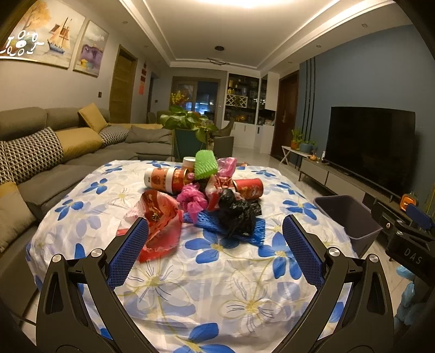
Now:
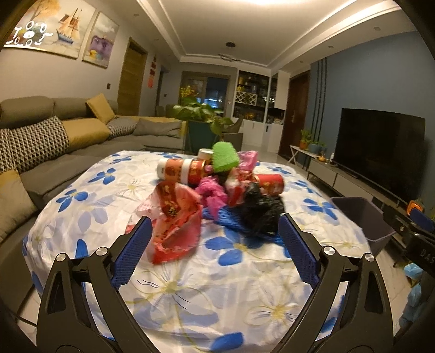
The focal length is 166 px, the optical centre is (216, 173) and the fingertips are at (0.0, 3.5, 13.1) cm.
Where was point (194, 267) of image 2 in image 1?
[174, 264]
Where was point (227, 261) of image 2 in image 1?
[203, 259]
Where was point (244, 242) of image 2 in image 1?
[221, 243]
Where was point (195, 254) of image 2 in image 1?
[176, 253]
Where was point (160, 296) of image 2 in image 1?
[146, 289]
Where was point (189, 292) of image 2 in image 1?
[169, 286]
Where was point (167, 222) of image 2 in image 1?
[150, 226]
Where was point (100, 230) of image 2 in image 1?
[95, 235]
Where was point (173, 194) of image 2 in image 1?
[155, 202]
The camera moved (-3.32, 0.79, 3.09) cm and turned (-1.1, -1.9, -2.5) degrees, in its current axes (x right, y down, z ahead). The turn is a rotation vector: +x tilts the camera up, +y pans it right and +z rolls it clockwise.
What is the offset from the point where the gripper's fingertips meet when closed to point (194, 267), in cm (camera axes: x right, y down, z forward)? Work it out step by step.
Same point in image 1: (174, 264)
Lens distortion: too large to triangulate
Depth by eye ≈ 19.3 cm
Right of the camera ≈ -3.0 cm
Down from the camera ≈ 12.3 cm
Offset = (right, down, depth) - fingertips = (-3.0, 12.3, 19.3) - (0.0, 3.5, 13.1) = (-3.0, 8.8, 6.2) cm
Is that point where the fingertips would close? no
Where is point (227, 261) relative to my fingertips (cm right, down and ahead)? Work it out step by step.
Same point in image 1: (203, 259)
Lens distortion: too large to triangulate
Depth by eye ≈ 21.0 cm
Right of the camera ≈ 1.4 cm
Down from the camera ≈ 12.3 cm
Offset = (right, down, depth) - fingertips = (1.4, 12.3, 21.0) - (0.0, 3.5, 13.1) = (1.4, 8.8, 7.9) cm
Is that point where the fingertips would close? no
